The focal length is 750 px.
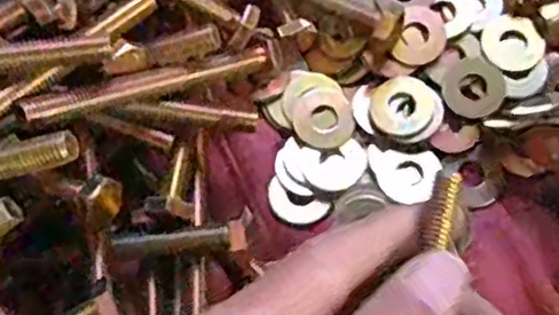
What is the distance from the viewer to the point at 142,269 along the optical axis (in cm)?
27.4

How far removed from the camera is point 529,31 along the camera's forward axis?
0.960ft

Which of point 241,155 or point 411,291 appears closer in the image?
point 411,291

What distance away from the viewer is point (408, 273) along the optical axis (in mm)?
206

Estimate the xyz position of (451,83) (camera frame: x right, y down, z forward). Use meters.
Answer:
(0.068, -0.029, 0.292)

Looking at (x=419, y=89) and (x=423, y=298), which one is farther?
(x=419, y=89)

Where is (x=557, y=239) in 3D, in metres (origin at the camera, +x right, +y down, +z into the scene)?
(0.105, 0.031, 0.281)

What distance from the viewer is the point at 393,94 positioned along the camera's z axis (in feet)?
0.947

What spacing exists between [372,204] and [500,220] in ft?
0.162

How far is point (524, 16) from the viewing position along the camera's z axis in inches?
11.60

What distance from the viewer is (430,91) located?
0.945 ft

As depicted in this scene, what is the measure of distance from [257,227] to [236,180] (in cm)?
2.0

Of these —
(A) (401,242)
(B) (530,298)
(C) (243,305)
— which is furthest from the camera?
(B) (530,298)

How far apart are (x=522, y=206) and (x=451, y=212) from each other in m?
0.081

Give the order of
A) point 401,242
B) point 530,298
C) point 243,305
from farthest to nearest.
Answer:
point 530,298, point 401,242, point 243,305

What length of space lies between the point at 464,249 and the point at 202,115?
0.361 feet

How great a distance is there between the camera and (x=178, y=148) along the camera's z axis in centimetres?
27.2

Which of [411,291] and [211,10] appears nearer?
[411,291]

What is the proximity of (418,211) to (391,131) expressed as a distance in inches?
2.88

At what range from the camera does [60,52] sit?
0.756 ft

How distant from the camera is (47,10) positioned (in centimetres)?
23.7

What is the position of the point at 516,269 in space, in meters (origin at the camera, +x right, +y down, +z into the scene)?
(0.089, 0.042, 0.280)
